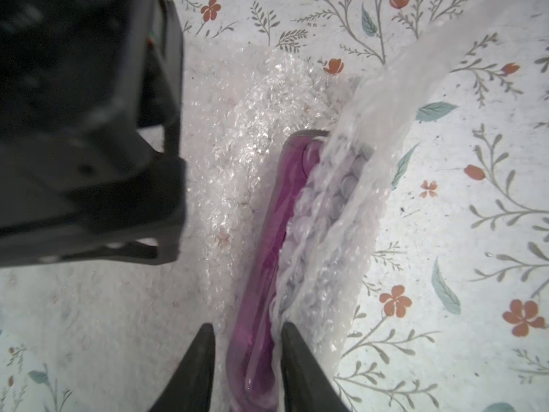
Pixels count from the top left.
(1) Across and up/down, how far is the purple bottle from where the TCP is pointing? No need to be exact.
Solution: Left: 0 cm, down: 3 cm
